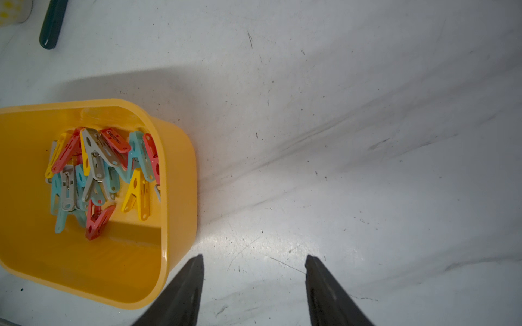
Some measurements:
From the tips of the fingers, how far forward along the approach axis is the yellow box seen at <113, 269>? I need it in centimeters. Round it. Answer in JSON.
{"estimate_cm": 6}
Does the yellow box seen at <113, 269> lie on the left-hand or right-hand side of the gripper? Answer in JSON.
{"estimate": "left"}
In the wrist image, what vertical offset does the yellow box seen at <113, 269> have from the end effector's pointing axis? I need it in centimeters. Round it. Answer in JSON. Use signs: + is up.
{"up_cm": -9}
